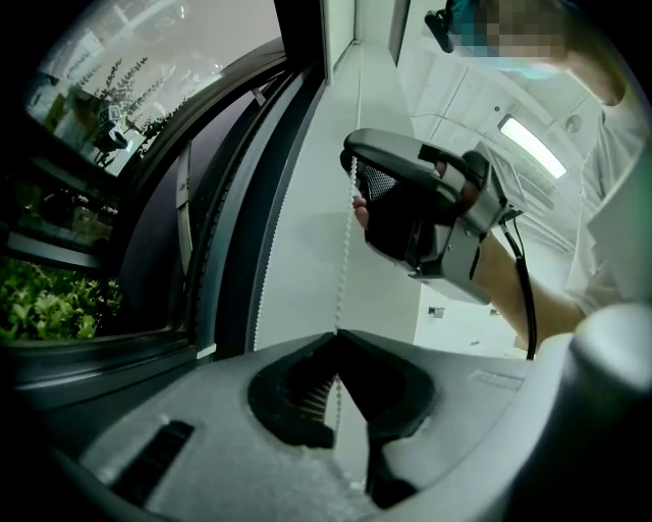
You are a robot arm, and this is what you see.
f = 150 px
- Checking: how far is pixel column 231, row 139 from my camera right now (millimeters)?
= 222
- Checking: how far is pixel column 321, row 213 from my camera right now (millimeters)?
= 235
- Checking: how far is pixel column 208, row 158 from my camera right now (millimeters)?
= 239
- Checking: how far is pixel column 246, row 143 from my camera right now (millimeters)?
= 170
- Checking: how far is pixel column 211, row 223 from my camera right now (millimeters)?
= 152
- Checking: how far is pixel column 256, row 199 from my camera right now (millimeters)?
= 206
